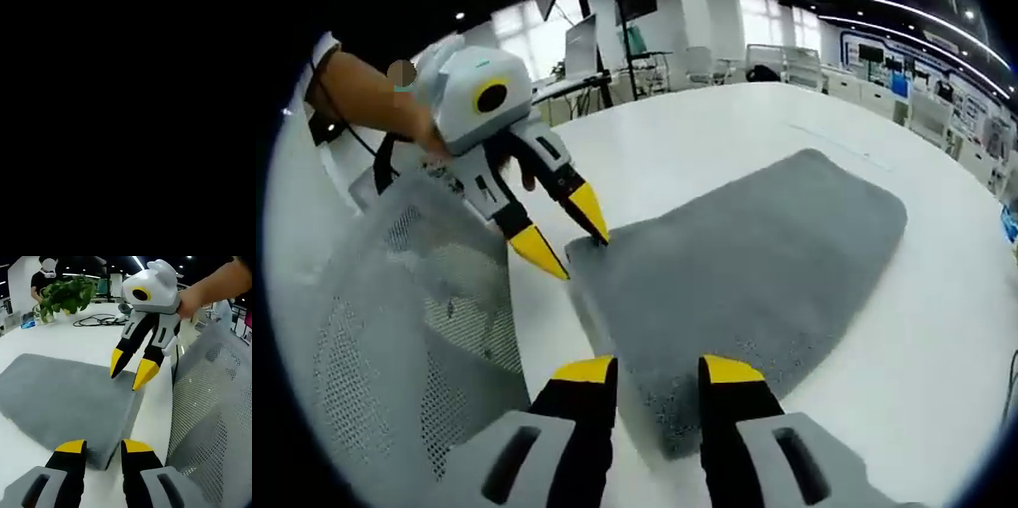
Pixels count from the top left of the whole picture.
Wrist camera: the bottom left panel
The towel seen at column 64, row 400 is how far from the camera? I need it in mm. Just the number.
184
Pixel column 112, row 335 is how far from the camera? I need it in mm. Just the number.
429
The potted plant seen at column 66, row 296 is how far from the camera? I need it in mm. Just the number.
456
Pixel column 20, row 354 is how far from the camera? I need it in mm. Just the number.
312
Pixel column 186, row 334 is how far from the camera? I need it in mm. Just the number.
3250
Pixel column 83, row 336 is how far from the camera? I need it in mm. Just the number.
416
